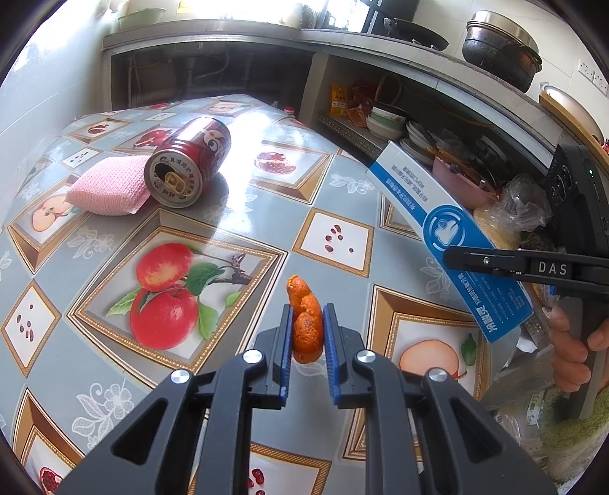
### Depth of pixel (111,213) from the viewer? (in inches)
That's 6.1 in.

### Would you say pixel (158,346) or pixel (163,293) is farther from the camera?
Pixel (163,293) is more distant.

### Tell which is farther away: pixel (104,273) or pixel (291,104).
Pixel (291,104) lies farther out.

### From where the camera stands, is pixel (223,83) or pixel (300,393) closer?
Going with pixel (300,393).

